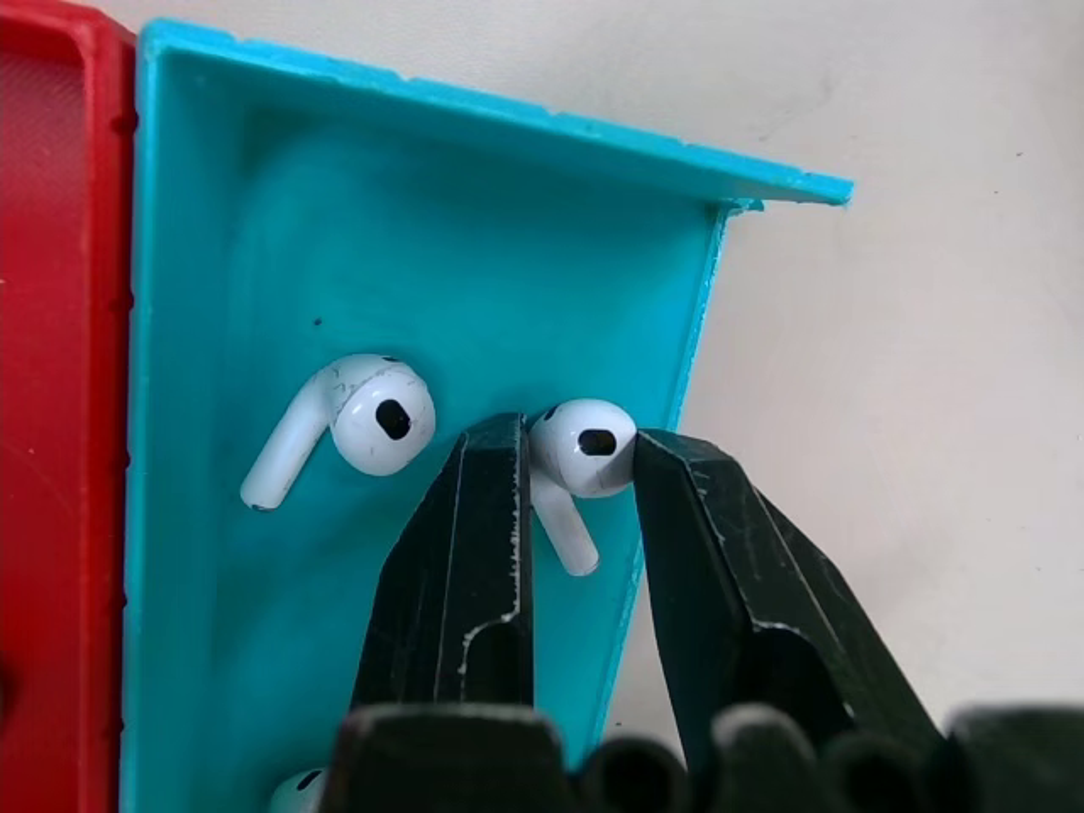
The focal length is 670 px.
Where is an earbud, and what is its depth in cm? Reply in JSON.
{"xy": [375, 402], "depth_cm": 8.4}
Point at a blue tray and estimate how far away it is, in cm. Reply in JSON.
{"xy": [332, 210], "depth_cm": 8.8}
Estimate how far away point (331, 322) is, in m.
0.093
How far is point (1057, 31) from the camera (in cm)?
10.7
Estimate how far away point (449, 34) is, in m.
0.087
